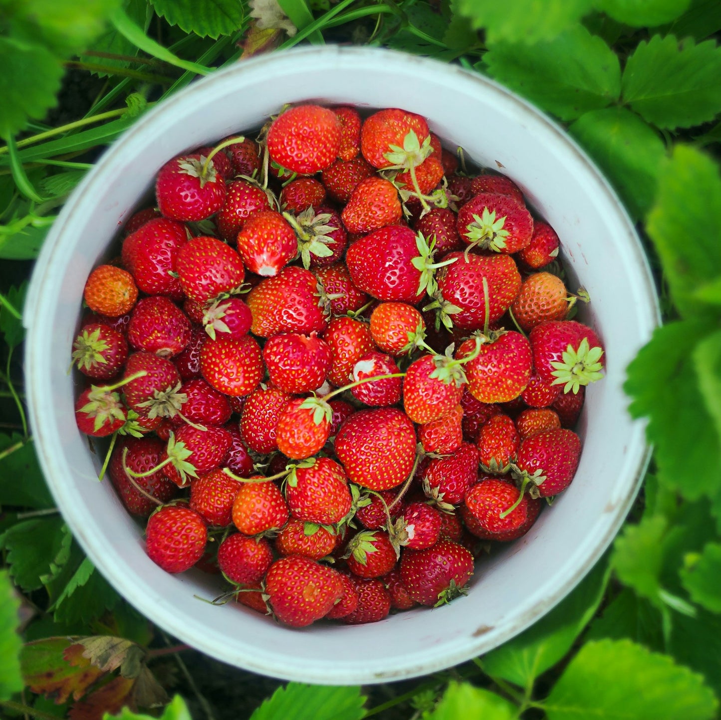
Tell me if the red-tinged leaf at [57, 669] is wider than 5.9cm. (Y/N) N
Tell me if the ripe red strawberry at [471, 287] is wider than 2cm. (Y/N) Y
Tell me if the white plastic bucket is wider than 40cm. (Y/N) N
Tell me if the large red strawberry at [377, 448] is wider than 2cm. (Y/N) Y
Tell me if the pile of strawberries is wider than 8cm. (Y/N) Y
